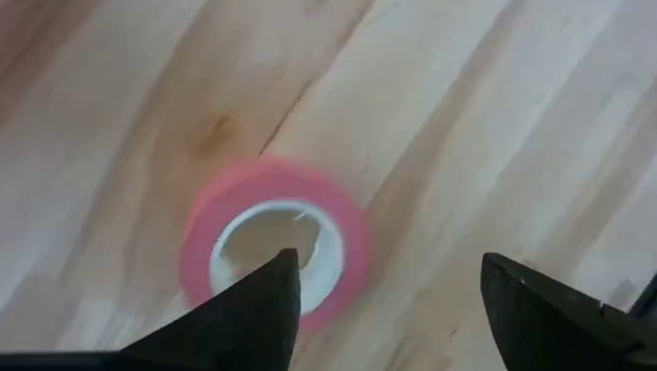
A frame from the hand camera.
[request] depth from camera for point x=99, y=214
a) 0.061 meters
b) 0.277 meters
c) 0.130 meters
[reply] c
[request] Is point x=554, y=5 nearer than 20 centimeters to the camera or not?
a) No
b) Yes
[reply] b
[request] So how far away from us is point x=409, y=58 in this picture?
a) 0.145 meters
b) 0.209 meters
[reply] a
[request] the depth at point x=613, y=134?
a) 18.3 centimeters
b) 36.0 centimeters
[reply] a
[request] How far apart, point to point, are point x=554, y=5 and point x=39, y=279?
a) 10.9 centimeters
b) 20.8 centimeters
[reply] b
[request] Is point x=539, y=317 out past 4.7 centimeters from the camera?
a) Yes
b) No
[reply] a
